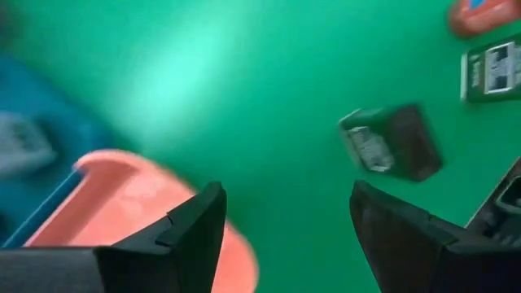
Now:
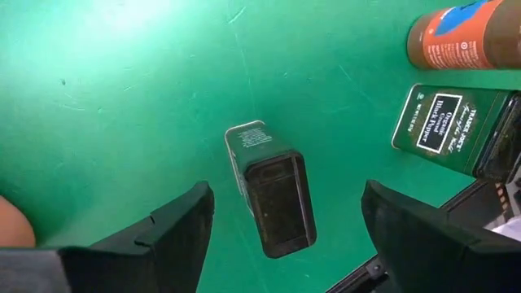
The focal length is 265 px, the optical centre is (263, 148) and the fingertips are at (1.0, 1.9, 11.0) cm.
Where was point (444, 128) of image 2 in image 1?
[505, 70]
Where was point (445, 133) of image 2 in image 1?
[508, 74]
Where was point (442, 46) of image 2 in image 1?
[480, 15]
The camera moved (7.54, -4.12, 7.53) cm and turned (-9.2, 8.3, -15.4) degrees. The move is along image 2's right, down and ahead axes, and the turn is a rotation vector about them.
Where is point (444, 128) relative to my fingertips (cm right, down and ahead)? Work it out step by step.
Same point in image 1: (505, 70)
Lens distortion: small
Without the rotation = (505, 70) rotated by (9.2, -8.3, 15.4) degrees = (466, 93)
Shift in y = 93 - 128 = -35 px
Pixels from centre = 93 - 148 = -55 px
Depth = (focal length * move down - pixels from centre * move ahead) / shift = (265 * (-4.12) - (-55) * 7.53) / (-35) = (-1091.8 - (-414.15)) / (-35) = -677.65 / (-35) = 19.4 cm
Right of the camera ≈ 13.5 cm
Down from the camera ≈ -1.5 cm
From the fingertips = (right, down, depth) - fingertips = (13.5, -1.5, 19.4) - (1.0, 1.9, 11.0) = (12.5, -3.4, 8.4) cm
Between the fingers? no
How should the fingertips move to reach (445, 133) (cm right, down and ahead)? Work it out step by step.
Same point in image 1: (508, 74)
Lens distortion: small
Without the rotation = (508, 74) rotated by (9.2, -8.3, 15.4) degrees = (467, 97)
Shift in y = 97 - 133 = -36 px
Pixels from centre = 97 - 148 = -51 px
Depth = (focal length * move down - pixels from centre * move ahead) / shift = (265 * (-4.12) - (-51) * 7.53) / (-36) = (-1091.8 - (-384.03)) / (-36) = -707.77 / (-36) = 19.7 cm
Right of the camera ≈ 13.8 cm
Down from the camera ≈ -1.1 cm
From the fingertips = (right, down, depth) - fingertips = (13.8, -1.1, 19.7) - (1.0, 1.9, 11.0) = (12.8, -3.0, 8.7) cm
Between the fingers? no
